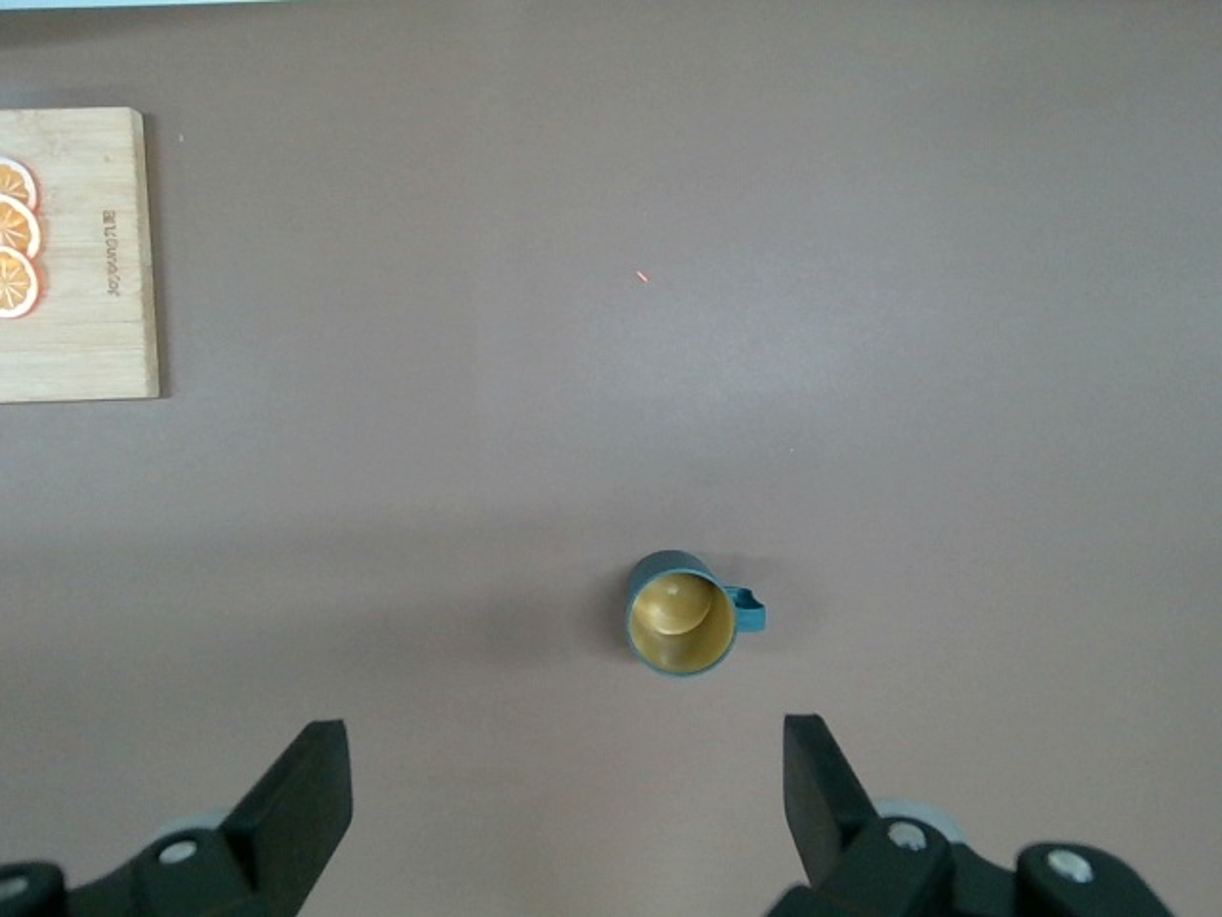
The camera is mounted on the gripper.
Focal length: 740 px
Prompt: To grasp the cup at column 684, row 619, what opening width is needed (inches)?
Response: about 3.8 inches

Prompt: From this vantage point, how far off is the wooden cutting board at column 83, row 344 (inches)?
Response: about 23.9 inches

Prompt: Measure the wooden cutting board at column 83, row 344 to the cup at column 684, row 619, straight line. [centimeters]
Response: about 55.0 centimeters

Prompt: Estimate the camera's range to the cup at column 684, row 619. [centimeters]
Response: about 62.4 centimeters

